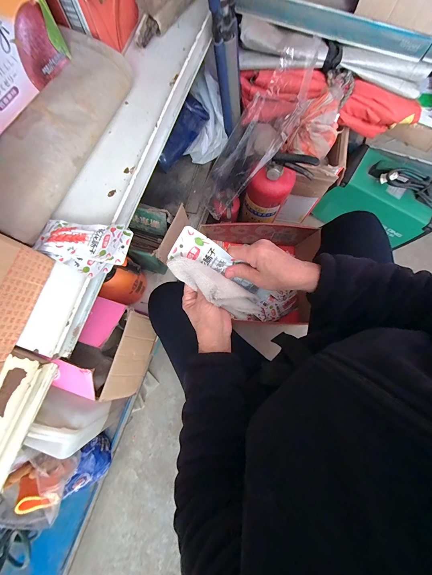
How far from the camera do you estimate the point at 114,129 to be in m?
0.50

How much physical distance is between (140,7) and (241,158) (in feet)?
1.18

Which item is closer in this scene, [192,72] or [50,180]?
[50,180]

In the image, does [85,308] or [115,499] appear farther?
[115,499]

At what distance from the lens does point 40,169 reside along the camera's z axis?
15.72 inches

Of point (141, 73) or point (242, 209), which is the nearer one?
point (141, 73)

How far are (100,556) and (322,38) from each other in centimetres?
169.5

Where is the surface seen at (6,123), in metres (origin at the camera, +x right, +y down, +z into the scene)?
(-0.344, -0.269, 0.401)

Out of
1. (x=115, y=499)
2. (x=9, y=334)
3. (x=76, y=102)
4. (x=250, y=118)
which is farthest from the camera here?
(x=115, y=499)

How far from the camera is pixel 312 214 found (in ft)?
3.38

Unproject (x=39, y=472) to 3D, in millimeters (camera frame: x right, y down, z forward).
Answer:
(-376, 394, 520)

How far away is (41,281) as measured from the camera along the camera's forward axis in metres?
0.42

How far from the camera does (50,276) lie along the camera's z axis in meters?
0.43

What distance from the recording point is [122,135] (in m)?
0.49

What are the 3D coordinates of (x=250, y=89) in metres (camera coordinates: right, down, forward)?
(0.100, -0.571, 0.704)

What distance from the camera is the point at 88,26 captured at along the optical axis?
1.473ft

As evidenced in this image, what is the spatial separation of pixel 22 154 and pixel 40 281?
208 mm

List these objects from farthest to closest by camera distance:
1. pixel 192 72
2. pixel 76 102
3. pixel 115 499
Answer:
pixel 115 499
pixel 192 72
pixel 76 102

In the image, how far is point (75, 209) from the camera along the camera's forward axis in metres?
0.45

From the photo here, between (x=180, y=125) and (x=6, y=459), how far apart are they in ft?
2.69

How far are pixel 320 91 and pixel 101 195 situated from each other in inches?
26.00

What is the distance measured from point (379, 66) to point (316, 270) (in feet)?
2.40

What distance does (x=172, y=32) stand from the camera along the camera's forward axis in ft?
1.80
